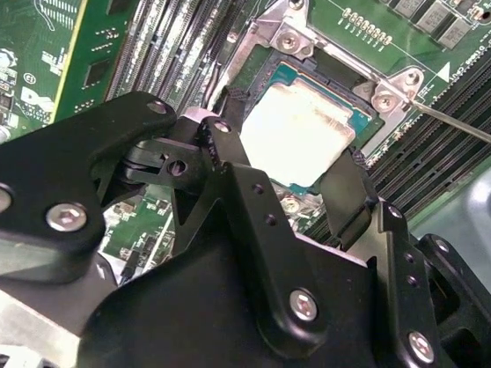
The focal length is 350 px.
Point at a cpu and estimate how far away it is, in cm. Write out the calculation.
Pixel: (295, 133)
Edge pixels: (257, 102), (338, 154)
Apparent span = √((338 − 257)² + (154 − 102)²) = 96 px
Physical span ≈ 4.2 cm
Distance = focal length × physical span / apparent span = 350 × 4.2 / 96 = 15.3 cm
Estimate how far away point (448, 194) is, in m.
0.17
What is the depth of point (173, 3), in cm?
12.8
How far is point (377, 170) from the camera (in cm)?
16.7
